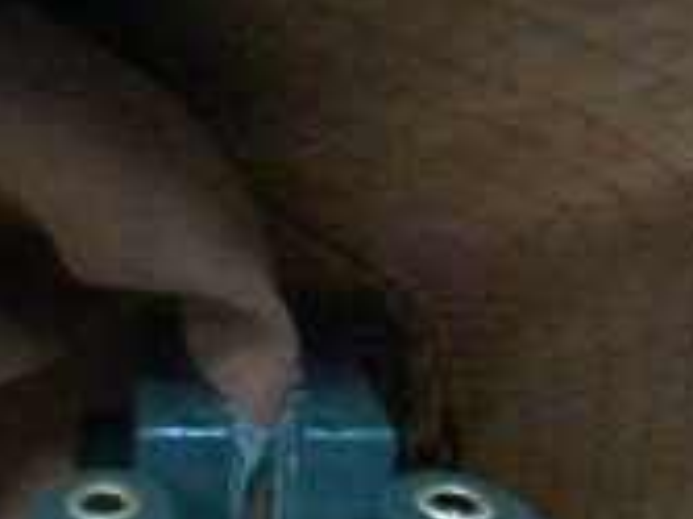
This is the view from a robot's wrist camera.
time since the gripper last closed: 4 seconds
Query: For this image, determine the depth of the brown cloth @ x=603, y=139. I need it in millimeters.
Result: The range from the camera to the brown cloth @ x=603, y=139 is 99 millimeters.
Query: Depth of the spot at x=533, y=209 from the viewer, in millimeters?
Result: The camera is separated from the spot at x=533, y=209 by 109 millimeters.
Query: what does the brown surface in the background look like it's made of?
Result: wood
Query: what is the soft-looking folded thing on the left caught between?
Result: the gripper's jaws
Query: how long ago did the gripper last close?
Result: 4 seconds
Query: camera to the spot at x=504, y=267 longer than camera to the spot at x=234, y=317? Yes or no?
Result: yes
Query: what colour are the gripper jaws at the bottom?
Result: teal
